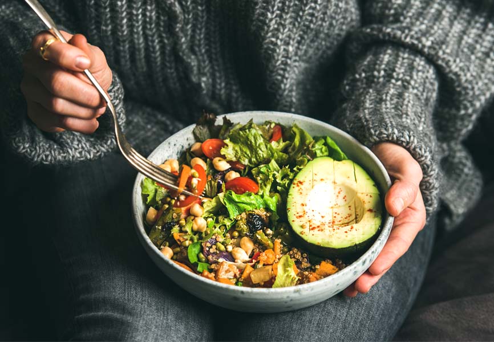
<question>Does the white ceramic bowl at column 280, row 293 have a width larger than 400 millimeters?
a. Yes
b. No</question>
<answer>b. No</answer>
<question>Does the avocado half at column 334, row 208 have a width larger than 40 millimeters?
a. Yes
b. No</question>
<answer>a. Yes</answer>
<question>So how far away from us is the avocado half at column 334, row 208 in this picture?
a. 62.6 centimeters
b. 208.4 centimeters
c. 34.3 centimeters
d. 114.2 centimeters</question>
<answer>a. 62.6 centimeters</answer>
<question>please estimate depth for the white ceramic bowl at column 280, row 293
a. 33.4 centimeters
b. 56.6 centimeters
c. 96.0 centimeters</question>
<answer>b. 56.6 centimeters</answer>
